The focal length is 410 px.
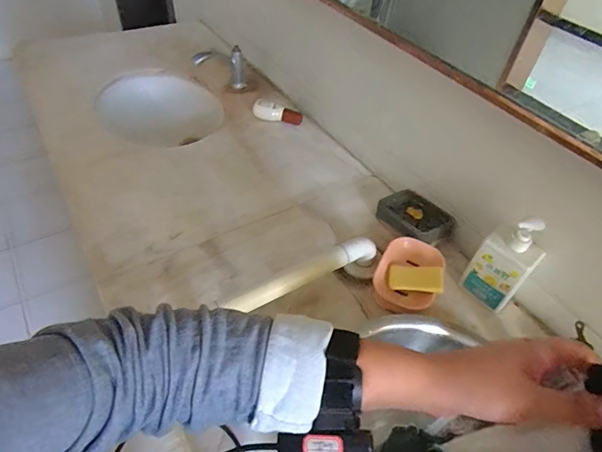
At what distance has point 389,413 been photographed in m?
0.607

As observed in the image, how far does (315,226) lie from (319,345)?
1.672 feet

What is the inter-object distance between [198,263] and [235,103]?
0.545m

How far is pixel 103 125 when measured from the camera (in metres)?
1.085

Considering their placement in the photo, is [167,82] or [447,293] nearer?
[447,293]

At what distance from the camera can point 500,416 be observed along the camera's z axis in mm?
270

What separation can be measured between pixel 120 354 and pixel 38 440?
0.058 meters

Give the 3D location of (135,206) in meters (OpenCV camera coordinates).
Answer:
(-0.330, -0.039, 0.813)

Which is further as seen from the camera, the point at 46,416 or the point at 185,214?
the point at 185,214

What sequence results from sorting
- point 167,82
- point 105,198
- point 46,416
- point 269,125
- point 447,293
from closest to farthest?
point 46,416 → point 447,293 → point 105,198 → point 269,125 → point 167,82

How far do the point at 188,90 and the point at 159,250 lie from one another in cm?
61.1

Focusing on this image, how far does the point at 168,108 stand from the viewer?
3.663ft

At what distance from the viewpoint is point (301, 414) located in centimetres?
27.4

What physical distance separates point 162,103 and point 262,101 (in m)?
0.297

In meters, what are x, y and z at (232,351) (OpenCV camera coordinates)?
(-0.047, 0.086, 0.277)

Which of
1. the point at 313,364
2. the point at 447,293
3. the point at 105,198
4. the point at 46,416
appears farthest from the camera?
the point at 105,198

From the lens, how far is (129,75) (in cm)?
122.0

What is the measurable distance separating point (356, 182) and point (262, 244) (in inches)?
10.83

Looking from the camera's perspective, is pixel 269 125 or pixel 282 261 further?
pixel 269 125

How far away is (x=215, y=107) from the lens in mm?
1169

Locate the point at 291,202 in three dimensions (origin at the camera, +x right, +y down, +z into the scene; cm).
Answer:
(-2.0, -4.9, 83.5)

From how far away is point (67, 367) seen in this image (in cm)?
23.0

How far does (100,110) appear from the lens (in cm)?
104.5
